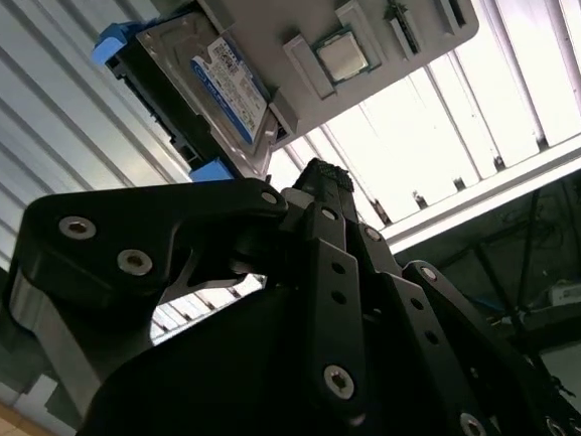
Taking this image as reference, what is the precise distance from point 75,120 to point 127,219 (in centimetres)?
35.0

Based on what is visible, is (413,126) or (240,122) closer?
(240,122)

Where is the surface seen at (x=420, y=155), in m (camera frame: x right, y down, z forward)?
(0.122, -0.059, 0.372)

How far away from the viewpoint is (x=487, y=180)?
38.0 centimetres

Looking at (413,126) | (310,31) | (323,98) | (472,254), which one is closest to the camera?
(310,31)

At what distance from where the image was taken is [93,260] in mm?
70

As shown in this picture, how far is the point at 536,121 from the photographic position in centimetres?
34.7

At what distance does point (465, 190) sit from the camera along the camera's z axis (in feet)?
1.274

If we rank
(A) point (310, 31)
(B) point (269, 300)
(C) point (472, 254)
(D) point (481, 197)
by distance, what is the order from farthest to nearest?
(C) point (472, 254)
(D) point (481, 197)
(A) point (310, 31)
(B) point (269, 300)

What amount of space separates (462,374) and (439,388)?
0.034ft

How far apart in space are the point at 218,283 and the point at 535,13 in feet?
1.100

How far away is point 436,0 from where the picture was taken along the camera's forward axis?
11.14 inches

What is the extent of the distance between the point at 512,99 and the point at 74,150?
1.344ft

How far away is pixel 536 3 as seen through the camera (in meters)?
0.296

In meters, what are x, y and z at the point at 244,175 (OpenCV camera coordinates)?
(-0.025, -0.023, 0.220)

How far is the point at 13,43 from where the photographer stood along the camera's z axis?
1.114 feet

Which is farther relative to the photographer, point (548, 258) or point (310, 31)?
point (548, 258)

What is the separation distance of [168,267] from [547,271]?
1.682 metres

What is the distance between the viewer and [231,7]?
0.999ft

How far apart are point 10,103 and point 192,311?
11.68 inches

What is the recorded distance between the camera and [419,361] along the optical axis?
7.6 centimetres

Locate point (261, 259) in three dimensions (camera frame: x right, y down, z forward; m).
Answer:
(-0.008, 0.011, 0.110)
